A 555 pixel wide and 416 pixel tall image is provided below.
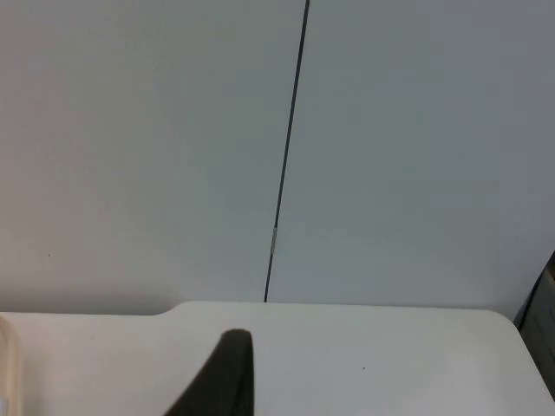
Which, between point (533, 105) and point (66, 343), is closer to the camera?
point (533, 105)

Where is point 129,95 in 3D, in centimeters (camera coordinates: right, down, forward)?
(-15.4, -13.4, 55.9)

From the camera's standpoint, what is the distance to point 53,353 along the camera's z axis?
0.67 metres

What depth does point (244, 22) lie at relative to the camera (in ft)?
1.70

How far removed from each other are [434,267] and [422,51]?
1.060ft

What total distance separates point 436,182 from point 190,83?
1.047ft

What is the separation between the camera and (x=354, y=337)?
2.435ft

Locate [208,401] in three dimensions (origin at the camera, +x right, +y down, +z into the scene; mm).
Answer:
(-10, 27, 80)

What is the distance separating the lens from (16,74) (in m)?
0.54

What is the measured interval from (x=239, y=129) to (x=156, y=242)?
19.9 centimetres

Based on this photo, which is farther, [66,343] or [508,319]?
[508,319]

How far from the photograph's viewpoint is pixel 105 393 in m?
0.63

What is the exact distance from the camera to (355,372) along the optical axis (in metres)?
0.69

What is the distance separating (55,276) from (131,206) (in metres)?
0.16

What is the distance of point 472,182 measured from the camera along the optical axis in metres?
0.66

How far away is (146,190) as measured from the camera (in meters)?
0.64

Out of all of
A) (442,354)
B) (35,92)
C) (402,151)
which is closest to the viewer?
(35,92)
